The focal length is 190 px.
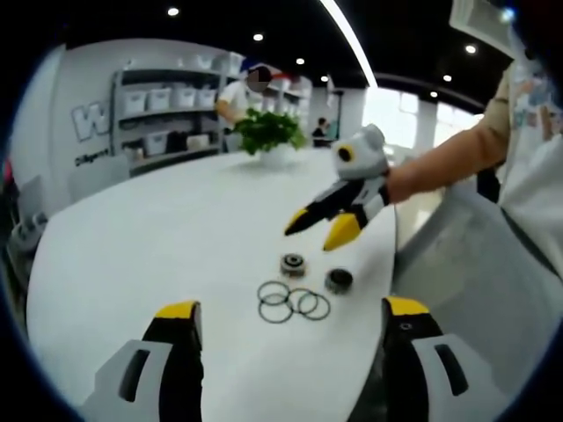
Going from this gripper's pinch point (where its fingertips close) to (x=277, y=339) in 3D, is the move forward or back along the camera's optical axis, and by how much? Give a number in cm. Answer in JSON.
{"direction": "forward", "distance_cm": 6.5}

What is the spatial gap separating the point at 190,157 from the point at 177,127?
51.7cm

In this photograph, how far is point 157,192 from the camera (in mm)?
580

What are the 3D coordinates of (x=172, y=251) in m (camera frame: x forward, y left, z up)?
(0.302, 0.217, -0.068)

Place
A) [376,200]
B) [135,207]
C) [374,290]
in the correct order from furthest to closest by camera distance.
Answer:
1. [135,207]
2. [374,290]
3. [376,200]

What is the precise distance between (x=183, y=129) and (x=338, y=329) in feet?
9.47

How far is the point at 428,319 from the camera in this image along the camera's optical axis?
0.219 feet

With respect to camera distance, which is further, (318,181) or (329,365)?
(318,181)

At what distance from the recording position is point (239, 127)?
0.80 meters

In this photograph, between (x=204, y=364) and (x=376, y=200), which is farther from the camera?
(x=376, y=200)

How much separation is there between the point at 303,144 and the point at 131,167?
5.973 ft

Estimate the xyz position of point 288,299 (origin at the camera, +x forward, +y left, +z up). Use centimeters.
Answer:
(23.6, -0.2, -11.3)

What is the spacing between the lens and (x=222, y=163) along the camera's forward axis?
1.01m

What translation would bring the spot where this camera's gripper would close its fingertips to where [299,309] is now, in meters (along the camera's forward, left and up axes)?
(0.103, -0.012, -0.062)

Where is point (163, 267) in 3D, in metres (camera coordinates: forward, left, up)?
(0.262, 0.215, -0.089)

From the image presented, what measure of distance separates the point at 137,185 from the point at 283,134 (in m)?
0.73

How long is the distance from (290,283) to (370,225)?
268mm

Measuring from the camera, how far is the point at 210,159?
3.660 ft

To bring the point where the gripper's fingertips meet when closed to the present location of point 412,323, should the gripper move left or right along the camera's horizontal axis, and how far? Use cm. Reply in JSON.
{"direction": "right", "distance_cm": 6.0}

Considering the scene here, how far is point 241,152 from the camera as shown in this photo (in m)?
1.35

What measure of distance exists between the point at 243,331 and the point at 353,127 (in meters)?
5.32

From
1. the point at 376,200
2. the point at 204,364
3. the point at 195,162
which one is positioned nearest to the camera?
the point at 204,364

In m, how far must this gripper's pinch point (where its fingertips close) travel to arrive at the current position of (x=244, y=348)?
0.12

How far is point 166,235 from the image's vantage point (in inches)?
13.74

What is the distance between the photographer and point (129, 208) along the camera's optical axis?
0.46 meters

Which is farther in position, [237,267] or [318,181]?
[318,181]

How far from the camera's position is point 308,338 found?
0.598 ft
